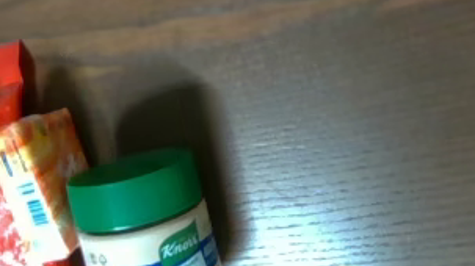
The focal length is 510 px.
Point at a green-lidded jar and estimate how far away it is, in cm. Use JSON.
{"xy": [137, 204], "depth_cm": 23.2}
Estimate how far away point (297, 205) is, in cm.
27.6
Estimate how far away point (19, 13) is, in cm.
29.8
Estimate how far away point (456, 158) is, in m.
0.248
